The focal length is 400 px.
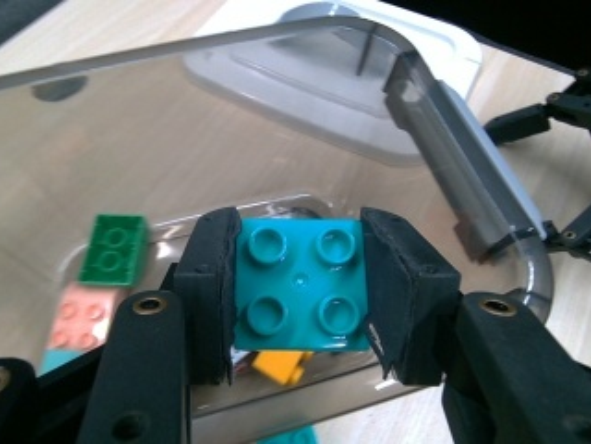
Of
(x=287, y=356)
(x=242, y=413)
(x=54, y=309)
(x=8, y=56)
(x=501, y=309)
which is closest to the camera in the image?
(x=501, y=309)

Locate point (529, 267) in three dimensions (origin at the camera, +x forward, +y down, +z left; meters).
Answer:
(0.138, 0.015, -0.077)

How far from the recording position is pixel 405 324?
0.261ft

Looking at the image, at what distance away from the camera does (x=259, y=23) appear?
0.380 m

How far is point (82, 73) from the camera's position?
0.573 feet

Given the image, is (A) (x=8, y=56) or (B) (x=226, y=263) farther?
(A) (x=8, y=56)

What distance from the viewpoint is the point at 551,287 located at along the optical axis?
0.444 feet

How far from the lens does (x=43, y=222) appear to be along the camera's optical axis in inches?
9.38

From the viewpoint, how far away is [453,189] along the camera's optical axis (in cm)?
17.2

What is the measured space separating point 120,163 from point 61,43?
8.90 inches

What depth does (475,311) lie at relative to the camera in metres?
0.071

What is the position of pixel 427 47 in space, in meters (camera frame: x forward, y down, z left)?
(0.374, -0.159, -0.119)

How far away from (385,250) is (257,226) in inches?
1.37

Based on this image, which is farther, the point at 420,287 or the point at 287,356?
the point at 287,356

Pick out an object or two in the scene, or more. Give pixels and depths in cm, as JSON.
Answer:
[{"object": "pink brick", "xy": [84, 315], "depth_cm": 22.3}, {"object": "teal brick", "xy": [298, 282], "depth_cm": 10.4}, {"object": "green brick", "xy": [113, 250], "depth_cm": 24.1}]

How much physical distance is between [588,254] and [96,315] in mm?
280

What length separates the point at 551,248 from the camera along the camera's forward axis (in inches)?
9.99

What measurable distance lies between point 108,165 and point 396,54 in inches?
6.62
